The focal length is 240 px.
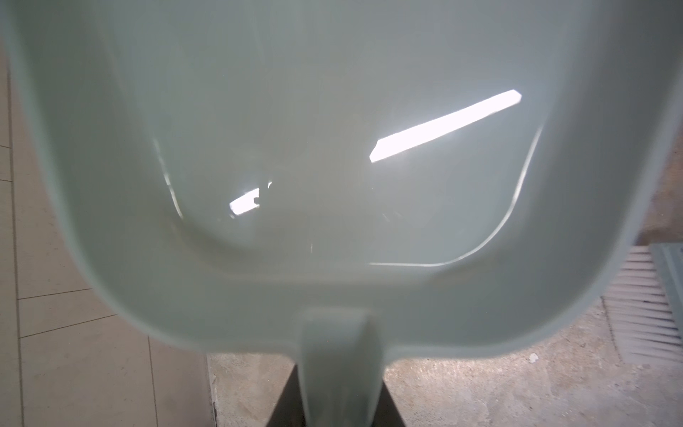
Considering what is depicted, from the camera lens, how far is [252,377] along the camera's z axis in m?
0.33

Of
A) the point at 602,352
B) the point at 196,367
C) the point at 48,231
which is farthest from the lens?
the point at 196,367

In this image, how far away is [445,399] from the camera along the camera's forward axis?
25.7 cm

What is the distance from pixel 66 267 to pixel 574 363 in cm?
54.7

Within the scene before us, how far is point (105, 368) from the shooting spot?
292 mm

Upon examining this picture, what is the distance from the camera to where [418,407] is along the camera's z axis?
0.867 feet

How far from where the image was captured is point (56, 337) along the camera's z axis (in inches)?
10.22

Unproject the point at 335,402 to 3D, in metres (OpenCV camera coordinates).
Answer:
(0.001, 0.053, 0.076)

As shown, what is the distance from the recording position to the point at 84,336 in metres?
0.28

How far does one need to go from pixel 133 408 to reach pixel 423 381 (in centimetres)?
37.1

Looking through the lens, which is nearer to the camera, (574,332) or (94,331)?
(574,332)

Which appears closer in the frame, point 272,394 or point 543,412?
point 543,412

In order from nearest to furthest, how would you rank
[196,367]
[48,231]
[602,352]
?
[602,352]
[48,231]
[196,367]

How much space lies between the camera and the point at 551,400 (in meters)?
0.23

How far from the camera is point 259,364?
32.9cm

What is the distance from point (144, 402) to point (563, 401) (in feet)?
1.61

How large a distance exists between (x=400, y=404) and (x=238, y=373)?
22.1 cm

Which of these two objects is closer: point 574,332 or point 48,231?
point 574,332

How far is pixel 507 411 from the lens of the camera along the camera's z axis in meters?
0.24

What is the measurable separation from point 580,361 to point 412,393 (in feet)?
0.53

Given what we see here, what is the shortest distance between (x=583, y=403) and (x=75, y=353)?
0.53 m

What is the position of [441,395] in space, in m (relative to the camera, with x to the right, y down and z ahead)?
(0.120, 0.172, 0.258)

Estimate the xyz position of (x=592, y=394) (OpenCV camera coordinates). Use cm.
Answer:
(24.2, 14.5, 22.0)
